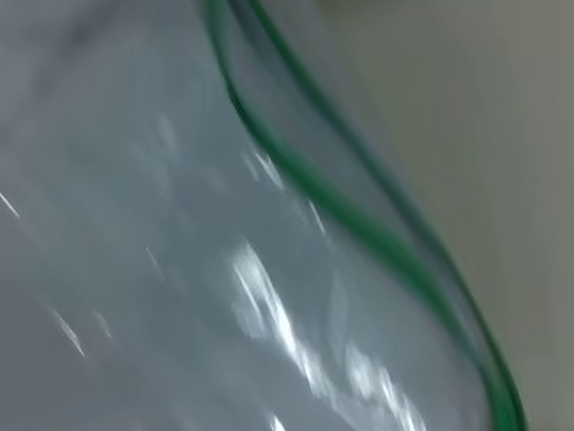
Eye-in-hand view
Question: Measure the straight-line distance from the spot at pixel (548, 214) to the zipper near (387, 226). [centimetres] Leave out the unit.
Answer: 5.0

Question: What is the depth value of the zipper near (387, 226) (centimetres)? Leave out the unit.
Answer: 34.7

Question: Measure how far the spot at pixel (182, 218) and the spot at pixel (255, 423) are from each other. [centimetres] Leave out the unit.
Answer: 7.2

